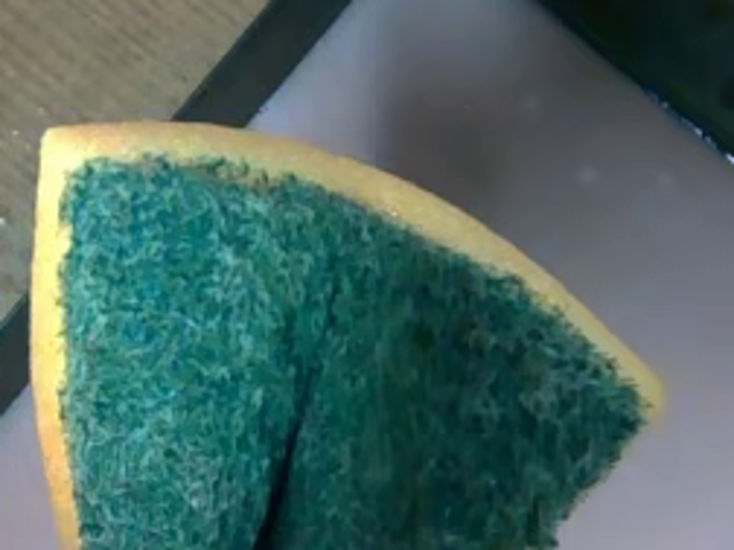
[INFO] camera-to-spot at x=528, y=187 distance: 9.9in
[INFO] camera-to-spot at x=645, y=542 distance: 9.7in
[INFO] camera-to-spot at x=228, y=400 distance: 3.0in
[INFO] camera-to-spot at x=627, y=254 distance: 10.0in
